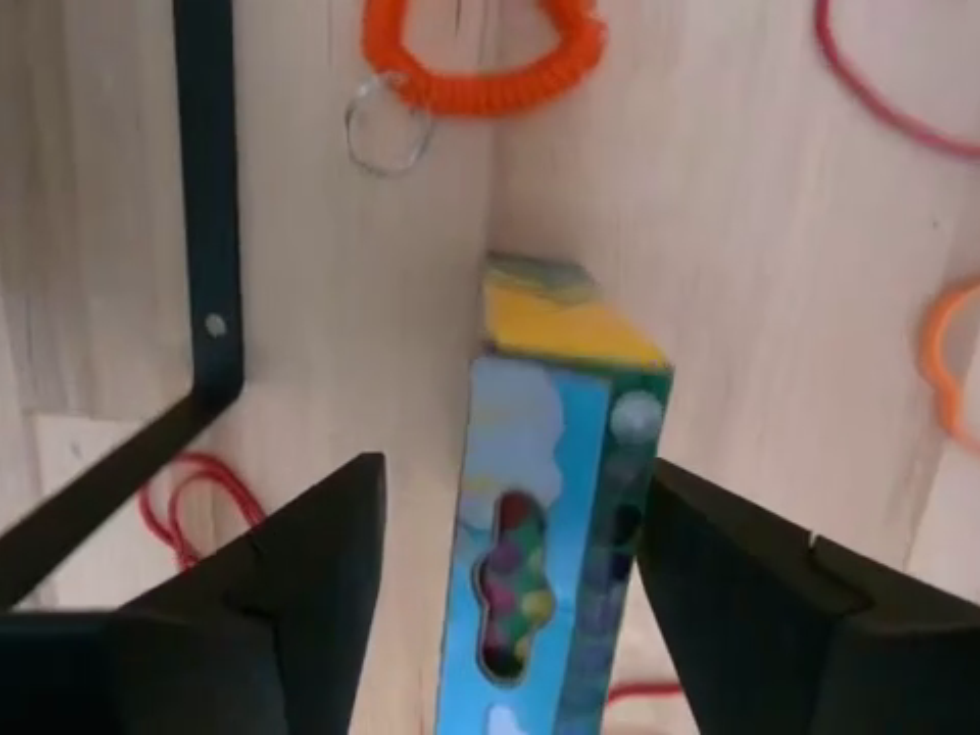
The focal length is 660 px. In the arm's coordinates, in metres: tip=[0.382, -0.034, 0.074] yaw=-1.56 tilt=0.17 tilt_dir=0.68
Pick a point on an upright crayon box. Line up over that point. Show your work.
Upright crayon box: pixel (548, 513)
Spot straight below the gripper: (511, 488)
Gap right in the image ≈ 0.005 m
Gap up in the image ≈ 0.004 m
Image right, in the arm's axes = (cos(yaw), sin(yaw)) = (cos(-1.56), sin(-1.56)) = (0.011, -1.000)
Image up, in the arm's axes = (-sin(yaw), cos(yaw)) = (1.000, 0.011)
Move = gap right × image right + gap up × image up = 0.005 × (0.011, -1.000) + 0.004 × (1.000, 0.011) = (0.004, -0.005) m
Goal = tip + move = (0.382, -0.034) + (0.004, -0.005) = (0.386, -0.039) m
Distance to move = √(0.004² + (-0.005)²) = 0.006 m
Already lined up (within 0.02 m)? 0.006 < 0.02, so yes
